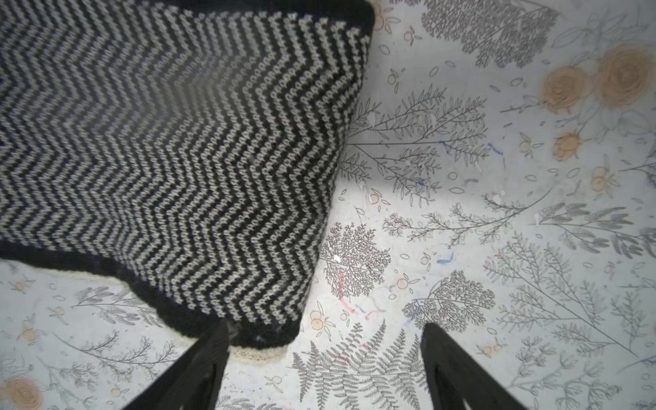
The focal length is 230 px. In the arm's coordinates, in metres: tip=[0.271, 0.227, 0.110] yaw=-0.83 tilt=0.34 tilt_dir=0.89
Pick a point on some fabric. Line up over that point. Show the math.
Fabric: at (174, 115)
Where the gripper would land: (332, 253)
Gap right in the picture ≈ -0.123 m
Gap up in the picture ≈ 0.102 m
Picture right, in the arm's axes = (cos(yaw), sin(yaw)) = (cos(-0.83), sin(-0.83)) = (0.675, -0.738)
Picture up, in the arm's axes = (-sin(yaw), cos(yaw)) = (0.738, 0.675)
Move = gap right · picture right + gap up · picture up = -0.123 · (0.675, -0.738) + 0.102 · (0.738, 0.675) = (-0.008, 0.160) m
Target = tip + move = (0.271, 0.227) + (-0.008, 0.160) = (0.263, 0.387) m
Distance to move = √((-0.008)² + 0.160²) = 0.160 m
Lined up to begin with (within 0.02 m)? 0.160 ≥ 0.02, so no
